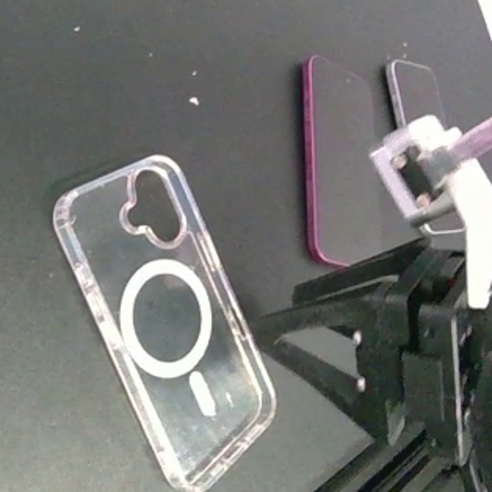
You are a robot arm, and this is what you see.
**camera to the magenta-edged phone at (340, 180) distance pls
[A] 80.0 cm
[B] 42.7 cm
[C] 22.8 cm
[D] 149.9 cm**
[B] 42.7 cm

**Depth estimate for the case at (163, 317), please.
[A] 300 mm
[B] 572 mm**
[A] 300 mm

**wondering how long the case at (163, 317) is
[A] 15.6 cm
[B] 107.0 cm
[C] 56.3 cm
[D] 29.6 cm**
[A] 15.6 cm

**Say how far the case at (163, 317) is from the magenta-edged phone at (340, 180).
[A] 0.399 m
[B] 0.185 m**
[B] 0.185 m

